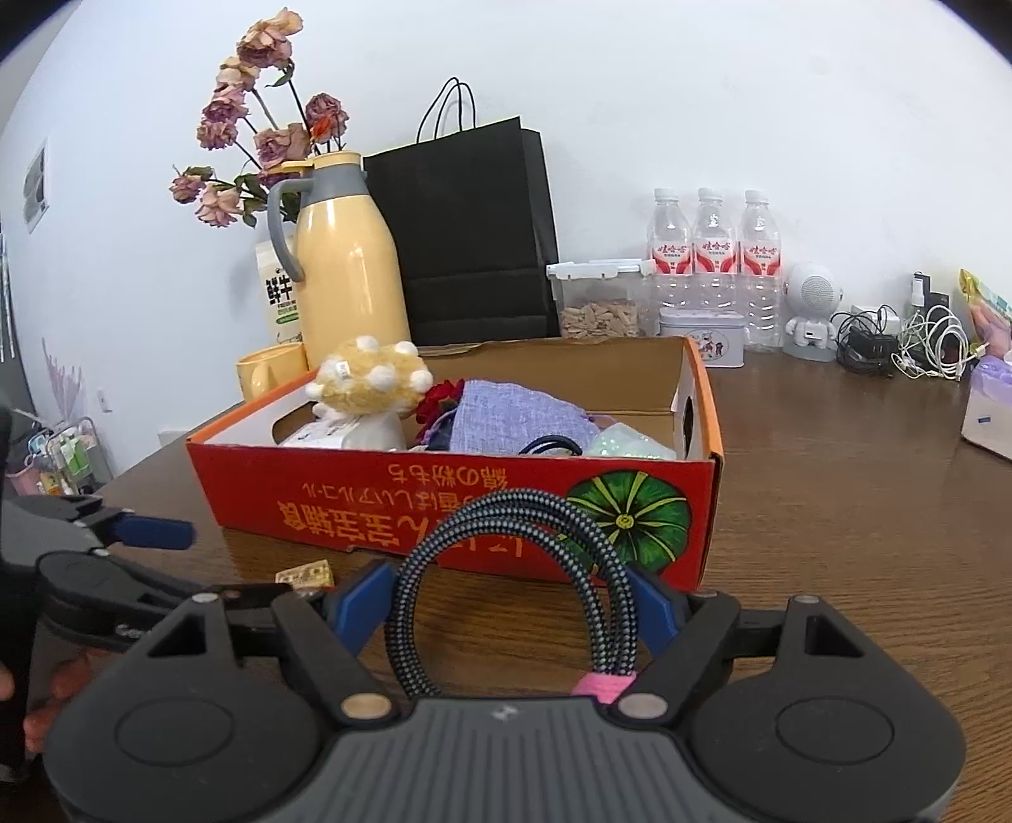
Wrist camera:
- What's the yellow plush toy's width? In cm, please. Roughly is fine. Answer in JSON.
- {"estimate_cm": 6}
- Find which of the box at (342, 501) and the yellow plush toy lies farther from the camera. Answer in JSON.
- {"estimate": "yellow plush toy"}
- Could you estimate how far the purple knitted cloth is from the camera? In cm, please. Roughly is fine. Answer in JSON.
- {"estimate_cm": 30}
